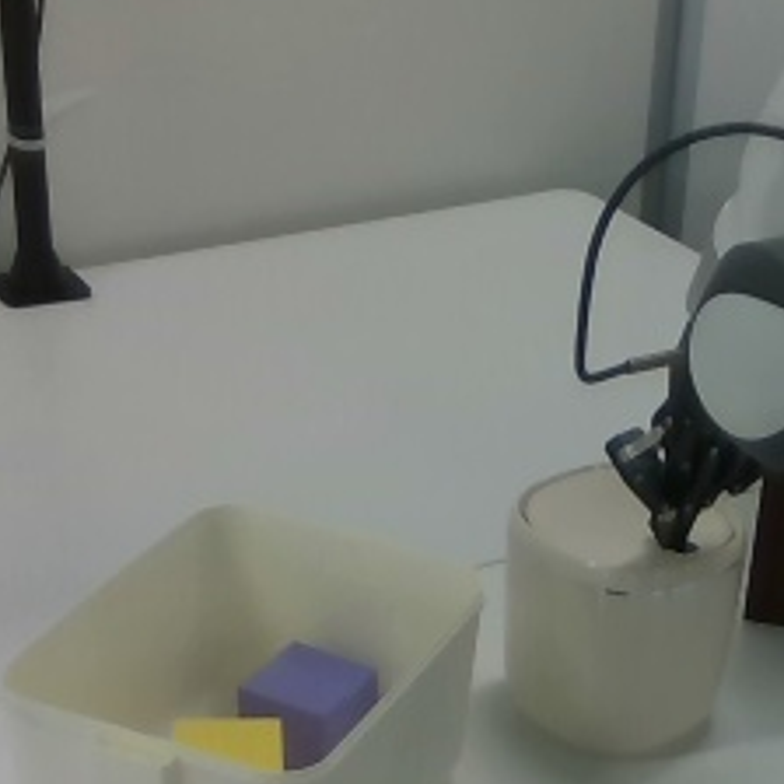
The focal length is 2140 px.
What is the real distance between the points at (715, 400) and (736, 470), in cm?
25.1
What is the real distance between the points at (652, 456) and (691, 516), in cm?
7.6
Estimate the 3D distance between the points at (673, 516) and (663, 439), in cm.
8.5
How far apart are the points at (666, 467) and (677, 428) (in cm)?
6.5
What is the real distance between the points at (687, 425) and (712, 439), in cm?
2.3
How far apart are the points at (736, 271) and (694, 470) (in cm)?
25.4
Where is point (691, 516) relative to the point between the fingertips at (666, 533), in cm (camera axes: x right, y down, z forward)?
1.4, -0.8, -2.5
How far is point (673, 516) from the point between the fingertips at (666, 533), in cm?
3.1
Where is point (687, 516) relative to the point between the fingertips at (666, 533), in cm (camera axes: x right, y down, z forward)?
1.1, -0.7, -3.0
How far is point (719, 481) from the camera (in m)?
1.200
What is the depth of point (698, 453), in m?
1.167
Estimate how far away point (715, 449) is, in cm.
115.8
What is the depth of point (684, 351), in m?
1.120
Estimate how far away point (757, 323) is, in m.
0.914
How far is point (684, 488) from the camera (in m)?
1.195
